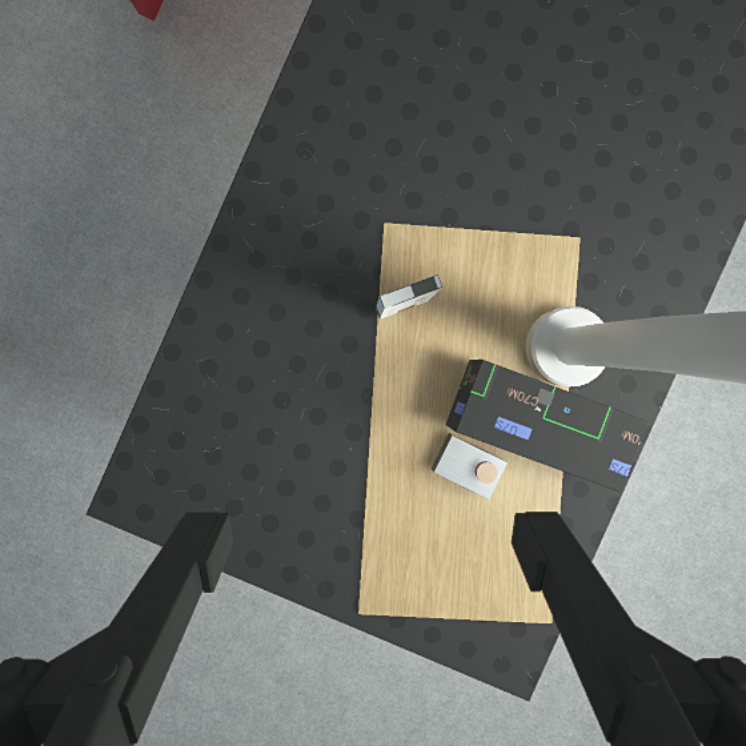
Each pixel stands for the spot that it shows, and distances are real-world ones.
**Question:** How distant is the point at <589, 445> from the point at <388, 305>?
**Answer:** About 25.6 cm.

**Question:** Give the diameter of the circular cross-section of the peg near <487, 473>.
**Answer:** About 2.3 cm.

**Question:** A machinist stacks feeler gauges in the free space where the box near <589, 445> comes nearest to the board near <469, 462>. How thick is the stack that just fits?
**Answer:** About 0.7 cm.

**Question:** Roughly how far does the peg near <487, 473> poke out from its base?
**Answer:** About 0.7 cm.

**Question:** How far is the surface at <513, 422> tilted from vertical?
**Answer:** About 90°.

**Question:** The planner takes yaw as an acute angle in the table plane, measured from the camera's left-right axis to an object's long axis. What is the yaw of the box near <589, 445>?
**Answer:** About 20°.

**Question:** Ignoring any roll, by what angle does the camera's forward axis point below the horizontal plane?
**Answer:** About 88°.

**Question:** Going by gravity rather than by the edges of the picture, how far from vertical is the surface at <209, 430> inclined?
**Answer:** About 90°.

